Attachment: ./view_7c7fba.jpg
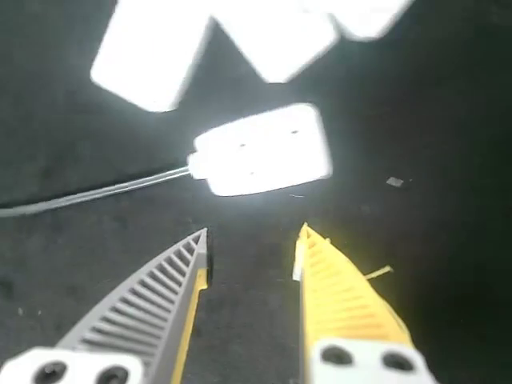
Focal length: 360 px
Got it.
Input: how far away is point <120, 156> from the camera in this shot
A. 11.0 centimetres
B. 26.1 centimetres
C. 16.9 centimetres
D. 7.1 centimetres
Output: C. 16.9 centimetres
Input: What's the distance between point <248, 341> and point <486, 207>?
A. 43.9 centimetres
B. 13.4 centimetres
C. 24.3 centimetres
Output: B. 13.4 centimetres
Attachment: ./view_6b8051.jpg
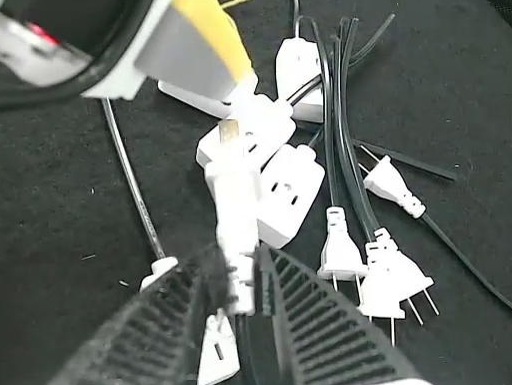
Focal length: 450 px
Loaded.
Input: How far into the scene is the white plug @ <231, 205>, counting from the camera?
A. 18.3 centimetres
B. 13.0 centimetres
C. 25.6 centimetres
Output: B. 13.0 centimetres
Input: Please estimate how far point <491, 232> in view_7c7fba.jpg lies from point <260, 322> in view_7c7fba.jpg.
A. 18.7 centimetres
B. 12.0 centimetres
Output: B. 12.0 centimetres
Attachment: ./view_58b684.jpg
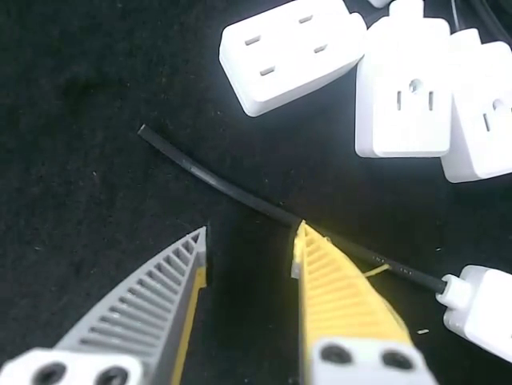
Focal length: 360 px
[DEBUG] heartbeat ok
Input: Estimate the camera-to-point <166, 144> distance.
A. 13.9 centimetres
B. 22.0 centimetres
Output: A. 13.9 centimetres
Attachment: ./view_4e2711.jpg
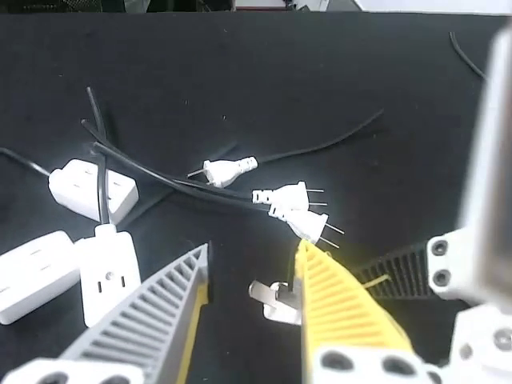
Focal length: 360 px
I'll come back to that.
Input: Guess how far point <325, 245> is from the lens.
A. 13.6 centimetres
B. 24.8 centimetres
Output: B. 24.8 centimetres
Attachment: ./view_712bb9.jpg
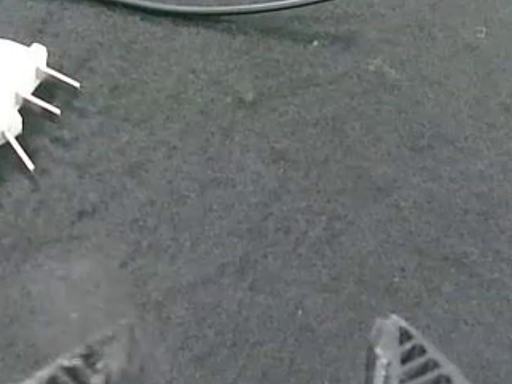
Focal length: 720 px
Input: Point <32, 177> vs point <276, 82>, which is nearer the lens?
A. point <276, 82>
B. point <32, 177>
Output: B. point <32, 177>
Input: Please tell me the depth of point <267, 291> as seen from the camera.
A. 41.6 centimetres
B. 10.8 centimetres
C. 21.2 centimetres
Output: C. 21.2 centimetres
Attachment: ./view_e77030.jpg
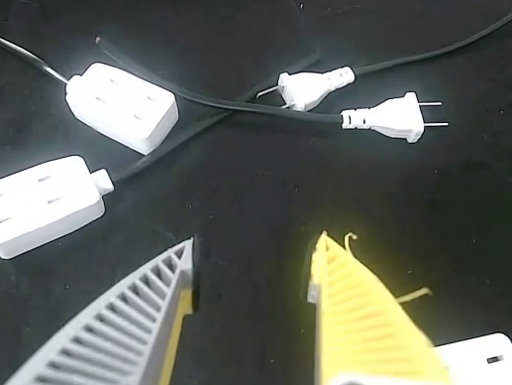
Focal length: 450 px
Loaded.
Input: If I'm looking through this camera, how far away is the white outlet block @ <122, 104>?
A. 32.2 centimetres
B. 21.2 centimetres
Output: B. 21.2 centimetres
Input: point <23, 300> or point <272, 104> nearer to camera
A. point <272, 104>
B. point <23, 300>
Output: B. point <23, 300>
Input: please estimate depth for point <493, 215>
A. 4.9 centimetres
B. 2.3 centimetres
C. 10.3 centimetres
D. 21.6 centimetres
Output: D. 21.6 centimetres
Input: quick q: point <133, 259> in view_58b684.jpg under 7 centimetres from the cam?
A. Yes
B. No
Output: B. No
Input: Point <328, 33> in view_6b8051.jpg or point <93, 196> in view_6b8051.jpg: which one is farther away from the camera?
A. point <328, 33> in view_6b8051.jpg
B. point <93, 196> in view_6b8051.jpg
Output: A. point <328, 33> in view_6b8051.jpg
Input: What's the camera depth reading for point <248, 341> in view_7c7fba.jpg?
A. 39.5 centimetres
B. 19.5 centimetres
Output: B. 19.5 centimetres
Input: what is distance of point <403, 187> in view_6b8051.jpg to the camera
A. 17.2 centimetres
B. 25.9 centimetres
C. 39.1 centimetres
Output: B. 25.9 centimetres
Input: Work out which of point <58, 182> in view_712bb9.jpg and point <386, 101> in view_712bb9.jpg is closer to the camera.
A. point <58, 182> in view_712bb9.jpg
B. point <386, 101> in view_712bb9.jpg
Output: A. point <58, 182> in view_712bb9.jpg
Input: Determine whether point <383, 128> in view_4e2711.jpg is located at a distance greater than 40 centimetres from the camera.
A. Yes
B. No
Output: B. No
